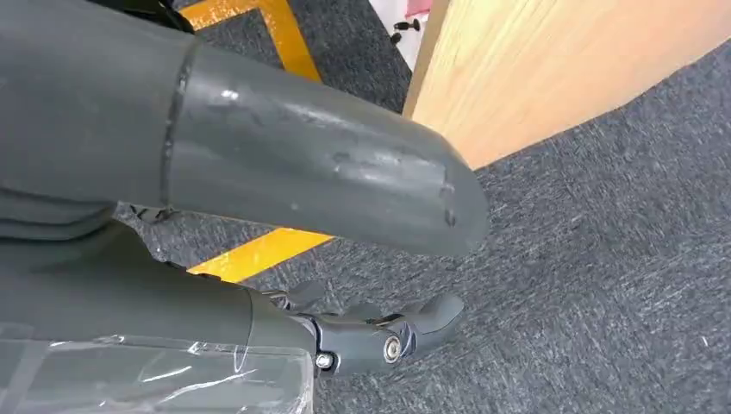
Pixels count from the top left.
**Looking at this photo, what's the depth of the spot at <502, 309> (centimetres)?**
Close to 66.7 centimetres.

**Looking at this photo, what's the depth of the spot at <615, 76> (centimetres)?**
Close to 47.3 centimetres.

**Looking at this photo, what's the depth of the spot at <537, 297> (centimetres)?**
Close to 67.2 centimetres.

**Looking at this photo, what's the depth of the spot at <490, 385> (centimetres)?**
Close to 64.5 centimetres.

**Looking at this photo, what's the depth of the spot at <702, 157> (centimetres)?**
Close to 72.7 centimetres.

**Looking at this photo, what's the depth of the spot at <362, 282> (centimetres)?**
Close to 66.3 centimetres.

